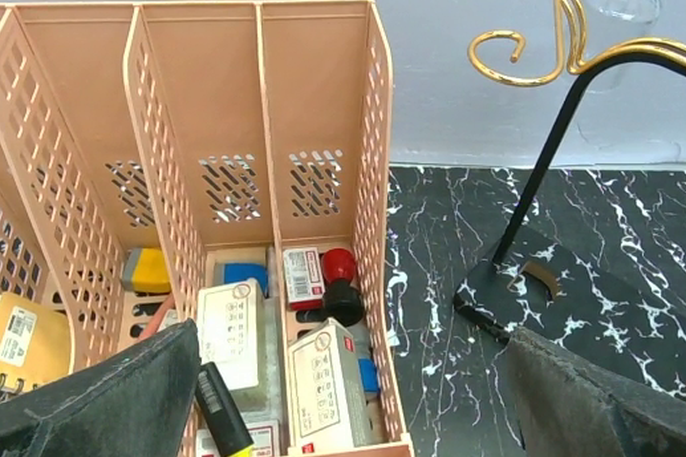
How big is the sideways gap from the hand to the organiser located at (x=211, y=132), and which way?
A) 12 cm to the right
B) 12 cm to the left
B
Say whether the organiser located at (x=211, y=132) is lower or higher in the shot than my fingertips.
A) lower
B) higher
B
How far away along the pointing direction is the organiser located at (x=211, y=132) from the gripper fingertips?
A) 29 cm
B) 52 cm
A
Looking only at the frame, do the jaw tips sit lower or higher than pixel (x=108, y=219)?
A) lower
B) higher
A
